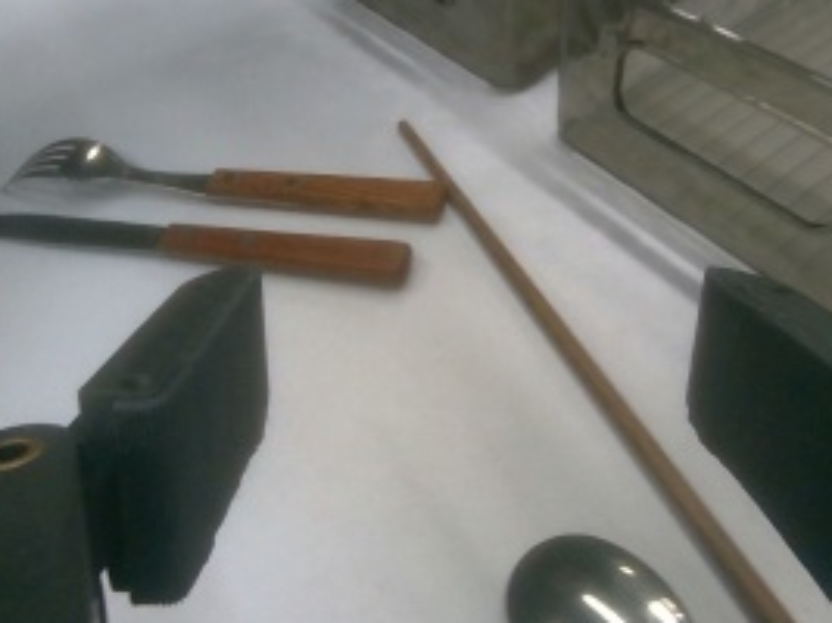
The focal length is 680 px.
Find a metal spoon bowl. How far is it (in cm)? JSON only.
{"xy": [599, 593], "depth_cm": 16.9}
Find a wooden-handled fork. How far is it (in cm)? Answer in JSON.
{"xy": [225, 182], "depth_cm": 27.6}
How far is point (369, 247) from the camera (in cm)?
24.0
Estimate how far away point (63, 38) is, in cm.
38.4
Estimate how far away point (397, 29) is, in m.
0.352
